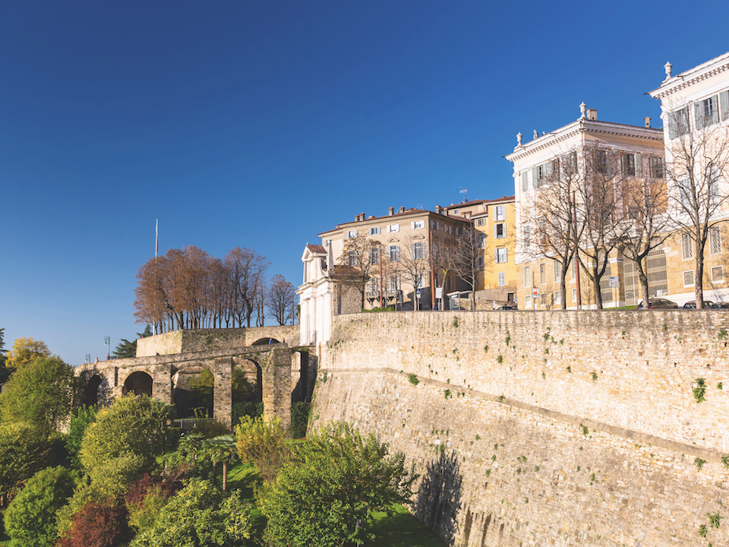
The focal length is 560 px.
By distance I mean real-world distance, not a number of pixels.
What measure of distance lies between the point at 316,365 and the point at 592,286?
833 inches

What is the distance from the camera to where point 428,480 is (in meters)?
25.2

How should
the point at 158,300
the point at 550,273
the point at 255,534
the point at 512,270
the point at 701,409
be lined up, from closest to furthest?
the point at 701,409, the point at 255,534, the point at 550,273, the point at 512,270, the point at 158,300

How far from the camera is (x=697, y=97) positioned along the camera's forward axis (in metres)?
32.4

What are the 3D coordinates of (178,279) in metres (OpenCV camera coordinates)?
(-22.06, 0.77, 67.51)

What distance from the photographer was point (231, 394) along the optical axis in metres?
48.3

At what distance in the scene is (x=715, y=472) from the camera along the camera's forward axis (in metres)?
15.0

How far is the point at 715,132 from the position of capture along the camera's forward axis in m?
30.9

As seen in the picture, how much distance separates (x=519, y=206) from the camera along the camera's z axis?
4347 cm

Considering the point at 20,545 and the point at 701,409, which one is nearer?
the point at 701,409

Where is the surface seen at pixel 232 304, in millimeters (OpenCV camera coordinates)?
(-16590, 3885, 71643)

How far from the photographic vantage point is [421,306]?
59.6 metres

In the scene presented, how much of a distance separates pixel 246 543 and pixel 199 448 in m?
11.8

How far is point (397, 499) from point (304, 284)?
1093 inches

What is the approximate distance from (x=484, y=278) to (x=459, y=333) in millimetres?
36314

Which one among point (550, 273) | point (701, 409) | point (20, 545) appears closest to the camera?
point (701, 409)

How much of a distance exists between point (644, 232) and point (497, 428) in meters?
19.1

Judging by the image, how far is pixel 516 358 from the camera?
22731 mm

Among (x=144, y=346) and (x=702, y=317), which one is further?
(x=144, y=346)

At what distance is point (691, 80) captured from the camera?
32.5 meters

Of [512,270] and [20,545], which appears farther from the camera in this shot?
[512,270]

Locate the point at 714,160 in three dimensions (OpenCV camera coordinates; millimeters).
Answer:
(19055, -6143, 30081)

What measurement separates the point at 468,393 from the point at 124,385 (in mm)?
36777
